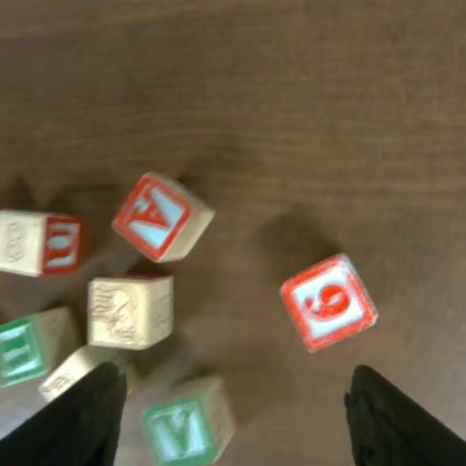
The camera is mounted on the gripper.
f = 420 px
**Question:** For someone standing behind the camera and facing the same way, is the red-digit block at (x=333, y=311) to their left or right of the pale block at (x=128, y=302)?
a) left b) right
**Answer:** b)

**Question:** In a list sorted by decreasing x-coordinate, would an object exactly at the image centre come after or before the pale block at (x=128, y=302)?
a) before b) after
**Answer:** a)

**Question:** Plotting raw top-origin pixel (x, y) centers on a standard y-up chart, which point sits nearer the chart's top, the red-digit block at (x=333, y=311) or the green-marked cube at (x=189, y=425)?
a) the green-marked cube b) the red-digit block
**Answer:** a)

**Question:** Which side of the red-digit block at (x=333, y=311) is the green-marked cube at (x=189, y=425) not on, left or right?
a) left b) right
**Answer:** b)

